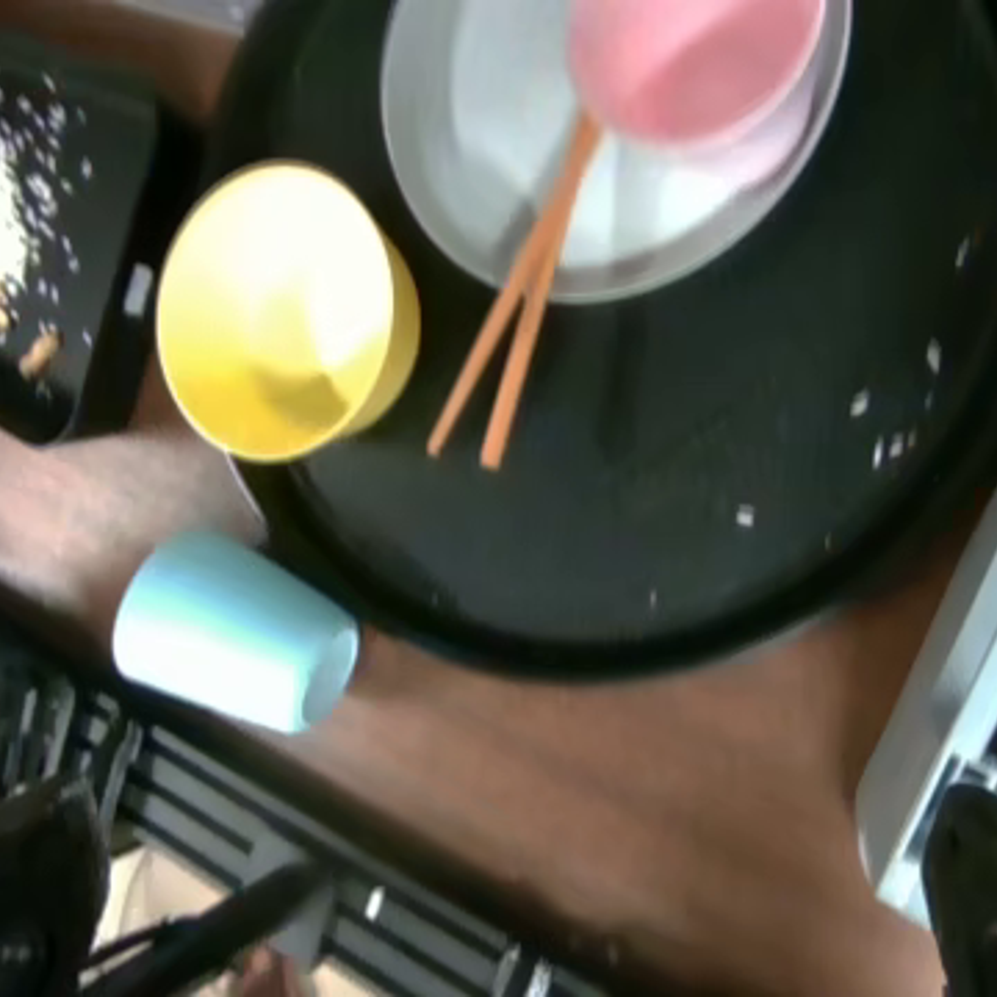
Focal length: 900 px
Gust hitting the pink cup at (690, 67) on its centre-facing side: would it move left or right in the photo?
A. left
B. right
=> B.
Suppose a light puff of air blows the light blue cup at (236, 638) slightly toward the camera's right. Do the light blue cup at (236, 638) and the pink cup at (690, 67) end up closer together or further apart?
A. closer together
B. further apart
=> A.
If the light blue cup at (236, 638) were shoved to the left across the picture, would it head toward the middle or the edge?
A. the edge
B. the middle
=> A.
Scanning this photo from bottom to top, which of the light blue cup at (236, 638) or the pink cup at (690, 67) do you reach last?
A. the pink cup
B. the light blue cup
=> A.
